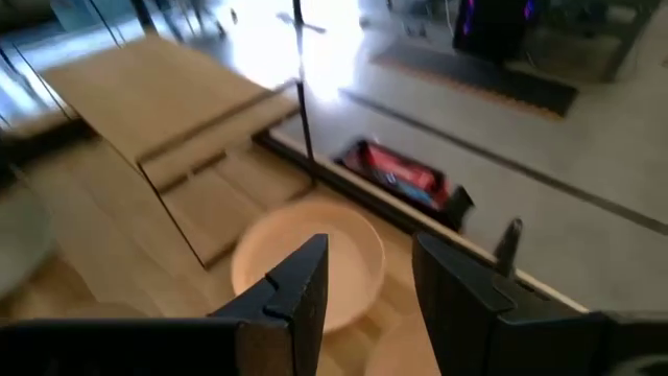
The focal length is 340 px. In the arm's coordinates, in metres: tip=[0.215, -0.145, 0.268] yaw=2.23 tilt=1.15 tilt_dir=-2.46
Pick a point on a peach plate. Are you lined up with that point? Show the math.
Peach plate: pixel (353, 259)
Spot straight below the gripper: below the picture
Offset right in the picture ≈ -0.007 m
Offset up in the picture ≈ 0.181 m
Picture right, in the arm's axes = (cos(yaw), sin(yaw)) = (cos(2.23), sin(2.23)) = (-0.612, 0.790)
Picture up, in the arm's axes = (-sin(yaw), cos(yaw)) = (-0.790, -0.612)
Move = offset right · picture right + offset up · picture up = -0.007 · (-0.612, 0.790) + 0.181 · (-0.790, -0.612) = (-0.139, -0.116) m
Goal = tip + move = (0.215, -0.145) + (-0.139, -0.116) = (0.076, -0.261) m
Length of the move = √((-0.139)² + (-0.116)²) = 0.181 m
Lined up (within 0.02 m)? 0.181 ≥ 0.02, so no
